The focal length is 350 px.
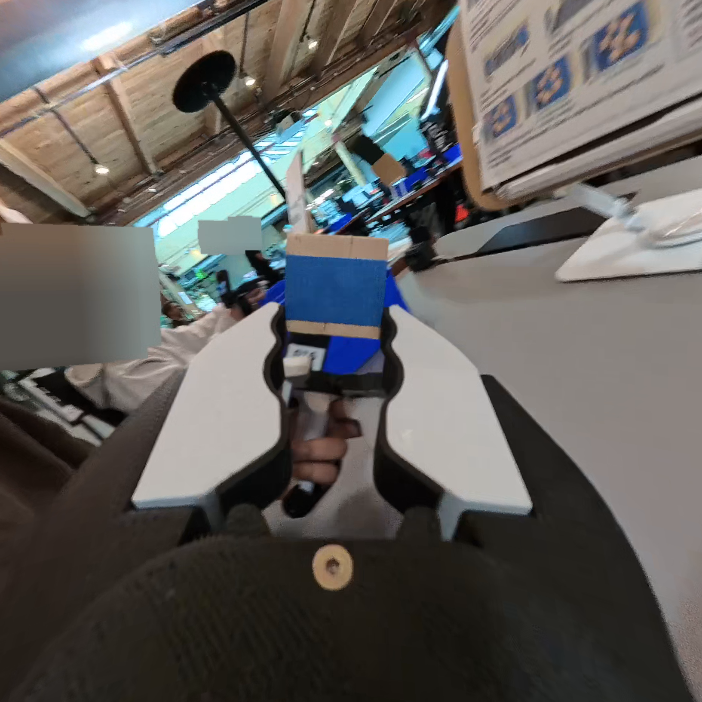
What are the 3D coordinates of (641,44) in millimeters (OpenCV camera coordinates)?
(221, -235, 260)

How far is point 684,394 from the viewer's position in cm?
25.1

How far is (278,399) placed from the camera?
85mm

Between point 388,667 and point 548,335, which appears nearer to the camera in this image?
point 388,667

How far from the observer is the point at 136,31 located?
1.82 metres

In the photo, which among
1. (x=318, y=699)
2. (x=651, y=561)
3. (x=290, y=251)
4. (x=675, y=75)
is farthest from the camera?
(x=675, y=75)

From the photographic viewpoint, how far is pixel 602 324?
348 millimetres

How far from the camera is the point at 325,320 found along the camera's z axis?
134mm

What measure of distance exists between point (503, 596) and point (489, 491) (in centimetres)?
2.0

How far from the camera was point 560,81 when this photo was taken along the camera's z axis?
0.32m

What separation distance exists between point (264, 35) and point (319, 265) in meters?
6.07

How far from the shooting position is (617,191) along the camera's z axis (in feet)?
1.83

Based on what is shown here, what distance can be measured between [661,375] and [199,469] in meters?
0.33

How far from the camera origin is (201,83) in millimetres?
1720

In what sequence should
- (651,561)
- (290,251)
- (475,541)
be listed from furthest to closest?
(651,561) > (290,251) > (475,541)

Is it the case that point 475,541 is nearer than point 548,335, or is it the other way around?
point 475,541

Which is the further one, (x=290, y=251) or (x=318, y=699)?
(x=290, y=251)

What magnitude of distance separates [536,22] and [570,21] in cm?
3.7

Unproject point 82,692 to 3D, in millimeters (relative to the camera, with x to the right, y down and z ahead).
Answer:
(-31, 38, 41)

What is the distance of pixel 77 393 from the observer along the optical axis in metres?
1.06

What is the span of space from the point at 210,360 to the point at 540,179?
384 millimetres

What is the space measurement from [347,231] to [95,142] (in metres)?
3.35

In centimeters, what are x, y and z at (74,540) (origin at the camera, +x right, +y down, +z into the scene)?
(-4.6, 3.1, 5.7)
